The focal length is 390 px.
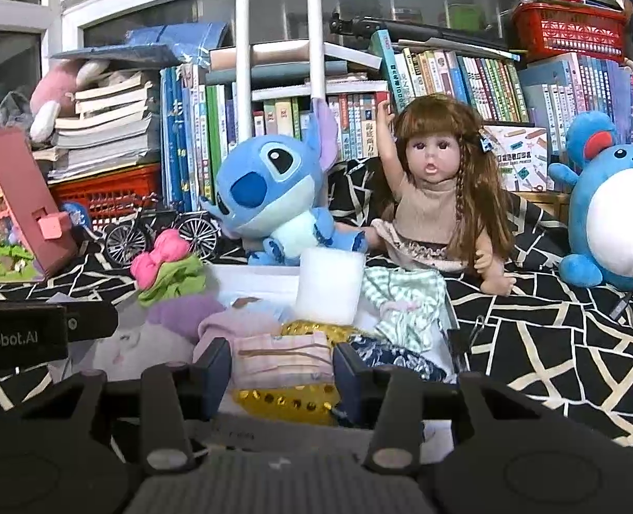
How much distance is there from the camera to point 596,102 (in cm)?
48.9

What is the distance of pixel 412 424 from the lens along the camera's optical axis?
74mm

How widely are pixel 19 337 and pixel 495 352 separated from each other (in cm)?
33.7

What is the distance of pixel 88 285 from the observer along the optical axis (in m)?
0.47

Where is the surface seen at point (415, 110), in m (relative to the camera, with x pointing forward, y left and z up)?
(0.428, -0.121, 0.173)

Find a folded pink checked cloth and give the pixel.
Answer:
[284,360]

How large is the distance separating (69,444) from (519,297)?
0.45 m

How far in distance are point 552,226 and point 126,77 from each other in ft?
2.33

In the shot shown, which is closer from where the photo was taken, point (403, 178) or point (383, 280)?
point (383, 280)

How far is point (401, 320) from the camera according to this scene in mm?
298

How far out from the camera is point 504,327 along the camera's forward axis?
345 millimetres

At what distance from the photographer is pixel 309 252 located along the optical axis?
29.2cm

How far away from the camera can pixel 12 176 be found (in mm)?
457

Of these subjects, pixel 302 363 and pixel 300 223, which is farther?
pixel 300 223

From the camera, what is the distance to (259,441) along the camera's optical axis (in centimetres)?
21.3

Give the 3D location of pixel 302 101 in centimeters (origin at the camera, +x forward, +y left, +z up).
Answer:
(57.3, 1.9, 24.4)

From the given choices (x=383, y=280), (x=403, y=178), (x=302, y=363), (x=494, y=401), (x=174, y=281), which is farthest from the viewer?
(x=403, y=178)

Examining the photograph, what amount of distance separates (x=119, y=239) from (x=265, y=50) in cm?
37.3
